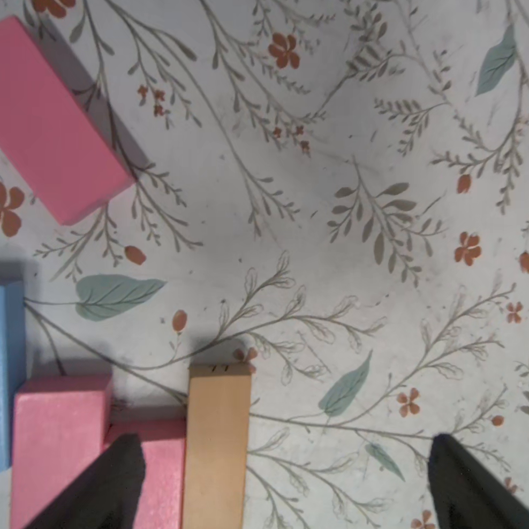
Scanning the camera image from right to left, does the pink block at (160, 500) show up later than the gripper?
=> yes
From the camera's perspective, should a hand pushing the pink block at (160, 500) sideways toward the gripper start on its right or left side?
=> left
